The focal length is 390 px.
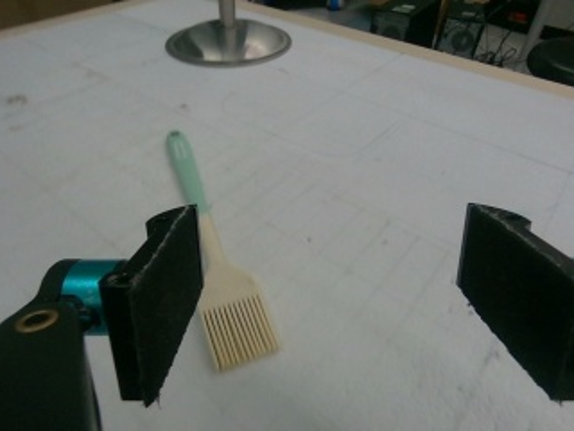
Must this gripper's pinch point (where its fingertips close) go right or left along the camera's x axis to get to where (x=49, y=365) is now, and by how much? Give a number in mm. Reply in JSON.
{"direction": "left", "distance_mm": 42}

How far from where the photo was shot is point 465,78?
15.70 inches

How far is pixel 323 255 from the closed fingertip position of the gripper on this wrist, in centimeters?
11.2

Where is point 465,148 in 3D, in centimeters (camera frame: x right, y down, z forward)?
(14.0, -5.3, 30.5)

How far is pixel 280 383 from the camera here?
16.9cm

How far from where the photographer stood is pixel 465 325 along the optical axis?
0.622 ft

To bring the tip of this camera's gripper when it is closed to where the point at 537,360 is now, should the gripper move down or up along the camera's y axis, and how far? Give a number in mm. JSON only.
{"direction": "down", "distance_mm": 22}

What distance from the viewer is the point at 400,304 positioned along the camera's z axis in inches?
7.81

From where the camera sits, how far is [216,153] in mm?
295

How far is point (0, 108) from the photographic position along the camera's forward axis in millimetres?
345

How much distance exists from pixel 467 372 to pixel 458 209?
113 mm

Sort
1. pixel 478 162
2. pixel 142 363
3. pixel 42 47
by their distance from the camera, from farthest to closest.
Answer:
pixel 42 47
pixel 478 162
pixel 142 363

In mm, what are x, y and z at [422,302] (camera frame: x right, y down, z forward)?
(69, 45, 199)

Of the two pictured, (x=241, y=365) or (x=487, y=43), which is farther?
(x=487, y=43)

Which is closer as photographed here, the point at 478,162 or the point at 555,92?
the point at 478,162

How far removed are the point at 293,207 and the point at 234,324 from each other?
0.296 feet

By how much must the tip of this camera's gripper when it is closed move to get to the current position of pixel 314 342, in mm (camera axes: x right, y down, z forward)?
(3, 53, 70)

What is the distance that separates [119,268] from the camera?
0.238ft

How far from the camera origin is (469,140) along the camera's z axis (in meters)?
0.312

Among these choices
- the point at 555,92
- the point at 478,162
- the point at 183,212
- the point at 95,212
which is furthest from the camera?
the point at 555,92

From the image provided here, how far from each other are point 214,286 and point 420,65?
1.137 ft

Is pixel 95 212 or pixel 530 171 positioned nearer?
pixel 95 212

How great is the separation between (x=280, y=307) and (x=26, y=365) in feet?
0.491

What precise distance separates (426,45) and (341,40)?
61.36 inches

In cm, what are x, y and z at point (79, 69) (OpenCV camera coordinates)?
(-21.7, -15.3, 40.8)

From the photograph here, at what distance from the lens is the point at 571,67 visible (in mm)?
933

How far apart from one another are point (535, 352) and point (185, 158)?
25.3 cm
